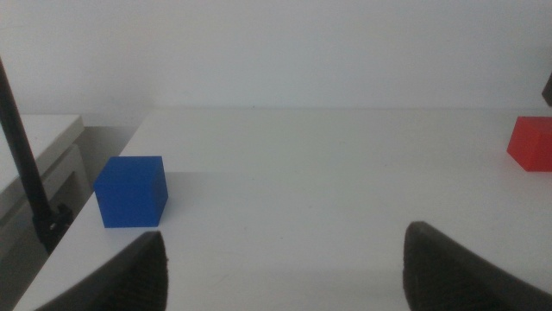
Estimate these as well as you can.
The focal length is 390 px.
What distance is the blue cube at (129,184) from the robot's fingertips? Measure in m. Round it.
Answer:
0.28 meters.
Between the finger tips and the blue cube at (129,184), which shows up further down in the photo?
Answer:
The finger tips.
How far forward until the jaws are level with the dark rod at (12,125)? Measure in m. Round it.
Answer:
0.31 meters.
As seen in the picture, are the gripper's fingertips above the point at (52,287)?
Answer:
Yes.
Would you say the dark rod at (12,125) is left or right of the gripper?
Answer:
Left.
